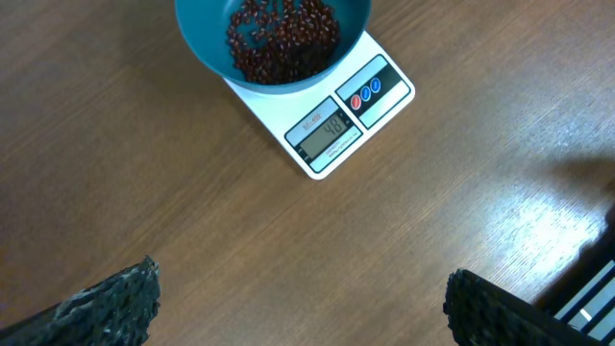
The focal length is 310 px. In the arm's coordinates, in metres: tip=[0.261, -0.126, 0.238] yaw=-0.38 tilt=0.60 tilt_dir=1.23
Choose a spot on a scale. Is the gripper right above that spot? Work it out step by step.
Scale: at (323, 119)
Going straight down, the gripper lands at: (313, 236)
Offset right in the image ~ 0.011 m
Offset up in the image ~ 0.124 m
Image right, in the arm's axes = (cos(yaw), sin(yaw)) = (cos(-0.38), sin(-0.38)) = (0.929, -0.371)
Image up, in the arm's axes = (-sin(yaw), cos(yaw)) = (0.371, 0.929)
Move = offset right * image right + offset up * image up = 0.011 * (0.929, -0.371) + 0.124 * (0.371, 0.929) = (0.056, 0.111) m
Target = tip + move = (0.261, -0.126) + (0.056, 0.111) = (0.317, -0.015) m
Distance to move = sqrt(0.056**2 + 0.111**2) = 0.124 m
Lined up (within 0.02 m)? 0.124 >= 0.02, so no
